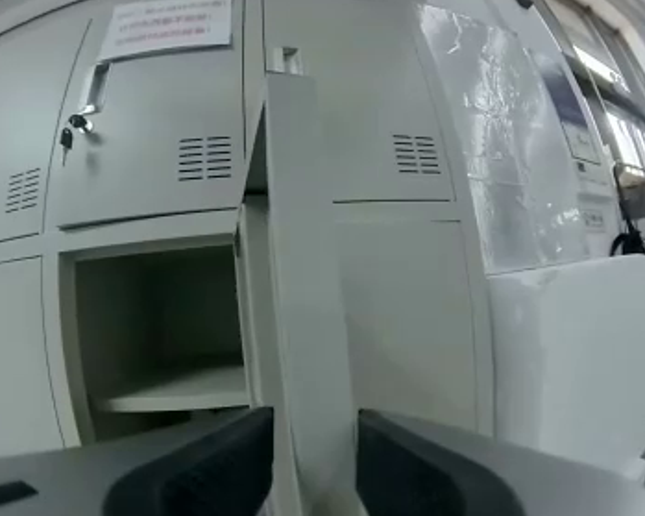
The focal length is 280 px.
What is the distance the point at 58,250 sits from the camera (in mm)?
286

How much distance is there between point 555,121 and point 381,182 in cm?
65.9

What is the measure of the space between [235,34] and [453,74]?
1.498 feet

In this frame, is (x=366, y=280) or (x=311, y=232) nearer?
(x=311, y=232)

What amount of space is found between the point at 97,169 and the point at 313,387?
0.399 metres

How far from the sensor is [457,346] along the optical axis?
0.354 meters

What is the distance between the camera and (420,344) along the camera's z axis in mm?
344

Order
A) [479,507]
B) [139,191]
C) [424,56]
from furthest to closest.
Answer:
[424,56]
[139,191]
[479,507]

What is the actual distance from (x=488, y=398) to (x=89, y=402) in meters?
0.578

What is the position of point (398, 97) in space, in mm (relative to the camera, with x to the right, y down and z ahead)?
(118, -253, 402)

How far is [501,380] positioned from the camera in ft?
1.191

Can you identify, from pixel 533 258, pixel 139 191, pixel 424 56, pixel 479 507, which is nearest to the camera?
pixel 479 507

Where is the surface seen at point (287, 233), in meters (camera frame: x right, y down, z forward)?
(-0.012, -0.008, 0.096)

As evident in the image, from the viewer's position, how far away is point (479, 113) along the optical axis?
20.92 inches

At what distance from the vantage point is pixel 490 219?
498 mm

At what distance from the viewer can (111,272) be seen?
0.406 meters

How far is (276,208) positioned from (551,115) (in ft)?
2.942

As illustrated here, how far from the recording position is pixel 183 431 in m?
0.067

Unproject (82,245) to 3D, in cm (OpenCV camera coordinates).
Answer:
(-30.9, -2.1, 29.3)

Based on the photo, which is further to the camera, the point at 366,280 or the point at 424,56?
the point at 424,56

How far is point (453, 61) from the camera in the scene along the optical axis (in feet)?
1.772

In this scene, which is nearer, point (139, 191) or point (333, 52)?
point (139, 191)

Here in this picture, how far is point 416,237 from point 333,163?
0.149 meters
